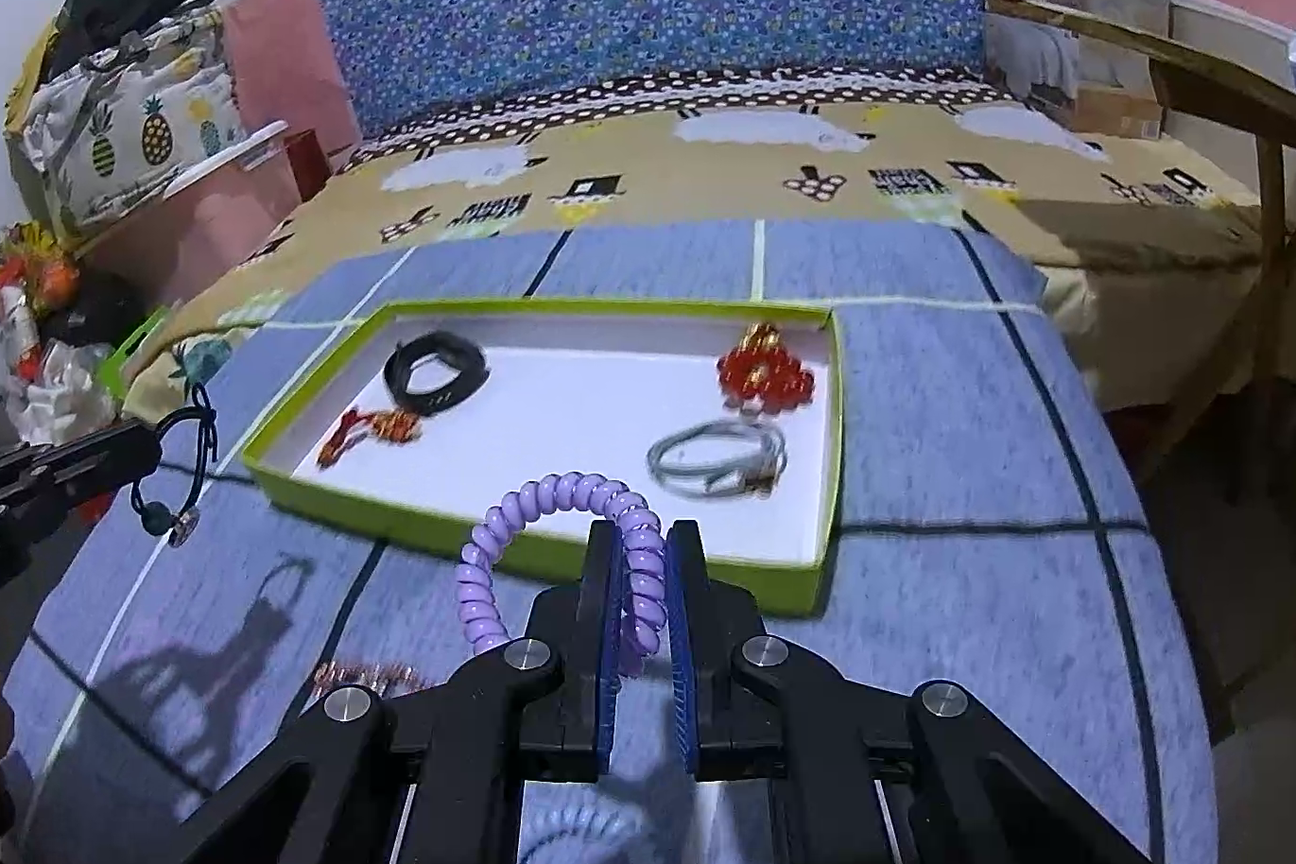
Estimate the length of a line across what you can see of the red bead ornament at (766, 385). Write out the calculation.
Actual span ≈ 3.9 cm
Endpoints: (736, 347), (786, 410)
Apparent span = √((786 - 736)² + (410 - 347)²) = 80 px
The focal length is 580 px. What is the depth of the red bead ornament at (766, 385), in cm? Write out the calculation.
Depth = focal length · actual span / apparent span = 580 · 3.9 / 80 = 28.3 cm
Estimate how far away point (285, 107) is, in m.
1.301
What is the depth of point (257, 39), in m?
1.162
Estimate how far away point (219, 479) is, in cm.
28.8
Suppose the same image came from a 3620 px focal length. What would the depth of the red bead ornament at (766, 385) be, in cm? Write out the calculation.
Depth = focal length · actual span / apparent span = 3620 · 3.9 / 80 = 176.5 cm
